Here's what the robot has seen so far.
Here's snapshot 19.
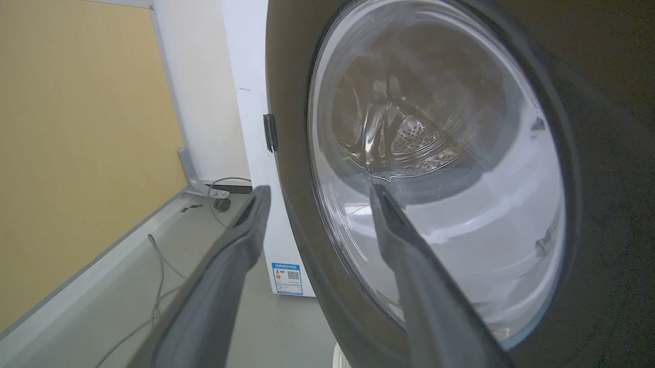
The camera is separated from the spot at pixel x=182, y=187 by 42.0 in.
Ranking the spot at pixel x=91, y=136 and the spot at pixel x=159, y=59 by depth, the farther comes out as the spot at pixel x=159, y=59.
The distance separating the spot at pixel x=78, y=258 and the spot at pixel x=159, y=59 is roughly 27.7 in.
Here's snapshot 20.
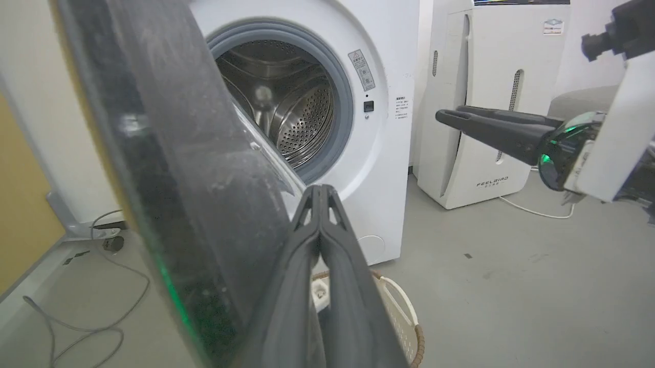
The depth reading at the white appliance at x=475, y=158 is 33.6 in.
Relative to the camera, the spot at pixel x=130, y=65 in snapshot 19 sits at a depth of 31.0 in.
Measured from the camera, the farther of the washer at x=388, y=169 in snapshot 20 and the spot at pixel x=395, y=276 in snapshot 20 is the spot at pixel x=395, y=276 in snapshot 20.
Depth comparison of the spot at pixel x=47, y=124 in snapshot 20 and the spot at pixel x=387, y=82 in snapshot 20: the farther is the spot at pixel x=47, y=124 in snapshot 20.
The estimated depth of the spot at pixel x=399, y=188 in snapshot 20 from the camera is 24.6 in.
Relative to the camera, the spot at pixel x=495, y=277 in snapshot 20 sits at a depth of 26.8 in.
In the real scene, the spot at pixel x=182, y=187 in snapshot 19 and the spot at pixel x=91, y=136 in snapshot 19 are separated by 16.2 in, point to point.
